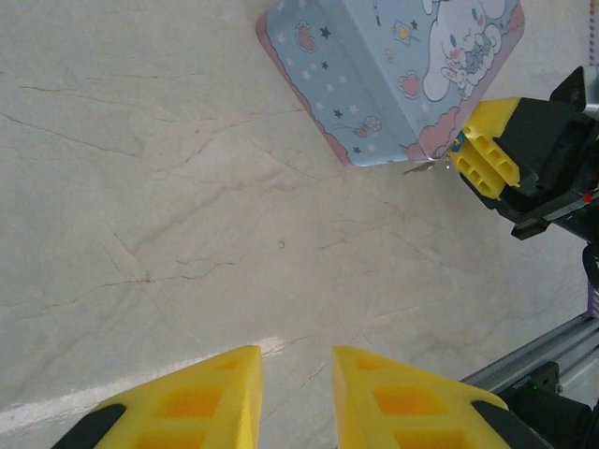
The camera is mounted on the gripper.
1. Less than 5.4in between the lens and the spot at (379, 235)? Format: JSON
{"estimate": false}
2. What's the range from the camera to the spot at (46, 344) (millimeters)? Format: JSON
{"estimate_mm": 173}
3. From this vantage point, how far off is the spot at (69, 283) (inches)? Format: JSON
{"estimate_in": 7.0}
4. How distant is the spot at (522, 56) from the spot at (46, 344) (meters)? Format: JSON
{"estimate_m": 0.550}
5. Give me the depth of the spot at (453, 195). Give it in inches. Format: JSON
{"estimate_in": 14.4}
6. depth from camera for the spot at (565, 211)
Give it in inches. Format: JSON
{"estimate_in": 9.6}
